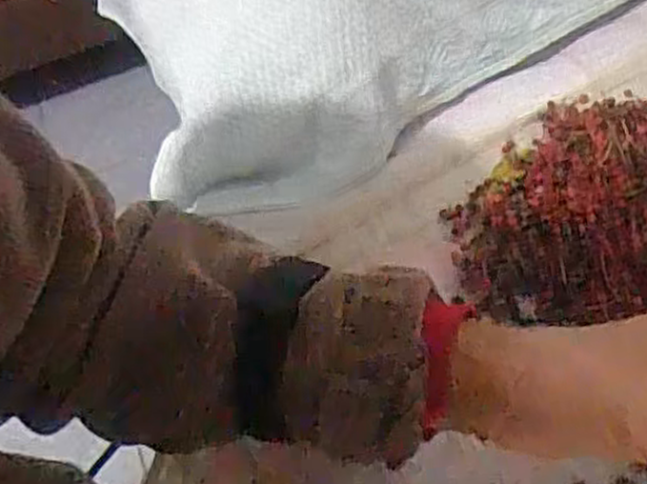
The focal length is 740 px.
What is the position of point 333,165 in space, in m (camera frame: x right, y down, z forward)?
(0.008, -0.052, 0.493)

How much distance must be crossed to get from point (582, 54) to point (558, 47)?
2.2 cm

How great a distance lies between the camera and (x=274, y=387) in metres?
0.313

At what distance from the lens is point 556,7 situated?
1.685 ft

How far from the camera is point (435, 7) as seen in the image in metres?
0.468

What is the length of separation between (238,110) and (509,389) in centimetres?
26.6

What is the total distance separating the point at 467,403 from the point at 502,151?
25.4 cm

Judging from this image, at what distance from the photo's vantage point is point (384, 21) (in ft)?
1.485

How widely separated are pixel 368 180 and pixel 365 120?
0.151 feet

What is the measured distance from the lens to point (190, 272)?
30.6 cm

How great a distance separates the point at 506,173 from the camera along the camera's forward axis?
471mm

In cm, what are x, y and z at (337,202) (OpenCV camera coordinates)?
(1.1, -2.8, 49.9)

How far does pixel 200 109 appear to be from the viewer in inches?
18.64

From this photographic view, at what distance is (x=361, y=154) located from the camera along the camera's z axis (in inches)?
19.22

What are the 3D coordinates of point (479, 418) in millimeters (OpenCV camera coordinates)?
(59, 65, 281)

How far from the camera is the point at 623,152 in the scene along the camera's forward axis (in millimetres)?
437
